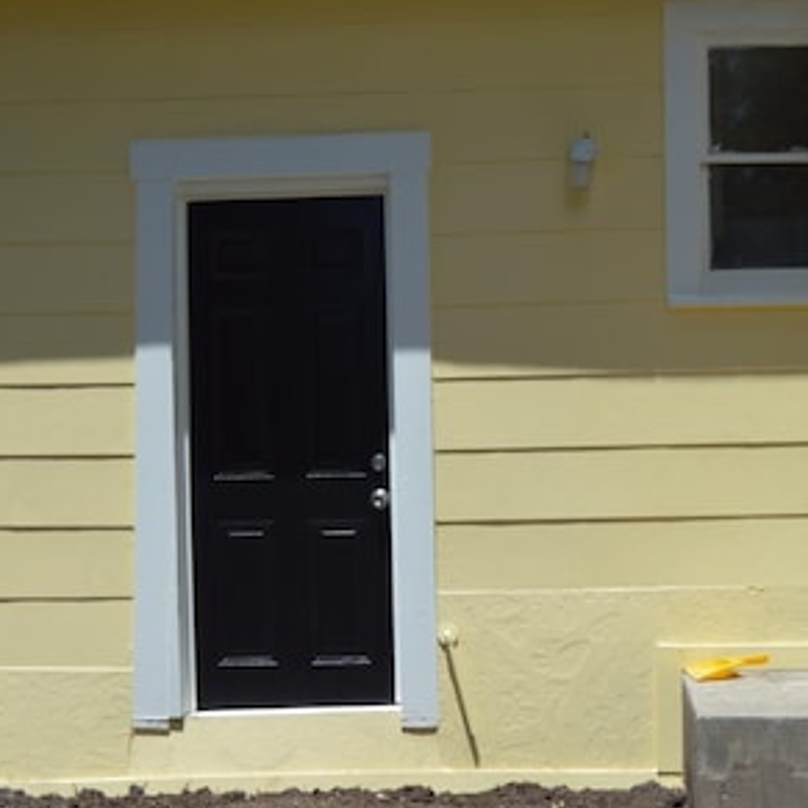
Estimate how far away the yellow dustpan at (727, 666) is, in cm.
576.6
